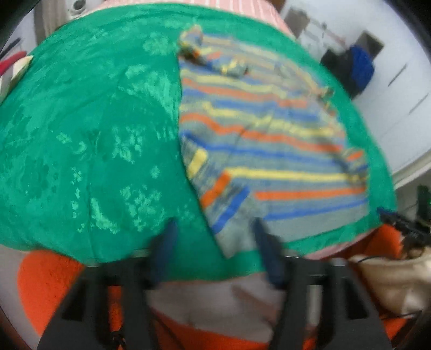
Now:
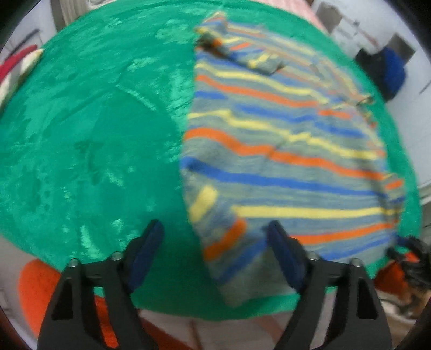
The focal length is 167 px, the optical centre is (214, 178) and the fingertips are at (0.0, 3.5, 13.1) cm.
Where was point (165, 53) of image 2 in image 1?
[154, 62]
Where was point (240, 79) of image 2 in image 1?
[215, 81]
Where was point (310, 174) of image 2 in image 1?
[275, 146]
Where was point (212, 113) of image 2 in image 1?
[197, 106]
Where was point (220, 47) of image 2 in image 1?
[198, 57]
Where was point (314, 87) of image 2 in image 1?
[276, 85]
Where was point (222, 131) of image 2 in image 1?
[206, 116]
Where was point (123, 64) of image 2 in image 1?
[118, 70]
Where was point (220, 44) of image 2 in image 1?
[198, 54]
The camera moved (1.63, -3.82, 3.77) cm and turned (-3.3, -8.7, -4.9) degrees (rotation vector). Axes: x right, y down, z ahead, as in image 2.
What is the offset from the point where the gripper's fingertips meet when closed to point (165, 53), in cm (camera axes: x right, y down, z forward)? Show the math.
Match in image 1: (154, 62)
Lens distortion: too large to triangulate
Estimated depth ≈ 17.6 cm
Right of the camera ≈ -6.8 cm
Down from the camera ≈ -17.5 cm
From the fingertips = (right, down, depth) - fingertips = (-6.8, -17.5, 17.6) - (0.0, 3.5, 13.1) = (-6.8, -21.0, 4.5) cm
Between the fingers? no
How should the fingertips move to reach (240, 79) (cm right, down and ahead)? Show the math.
Match in image 1: (215, 81)
Lens distortion: too large to triangulate
Estimated depth ≈ 16.8 cm
Right of the camera ≈ 3.0 cm
Down from the camera ≈ -11.6 cm
From the fingertips = (right, down, depth) - fingertips = (3.0, -11.6, 16.8) - (0.0, 3.5, 13.1) = (3.0, -15.1, 3.7) cm
Between the fingers? no
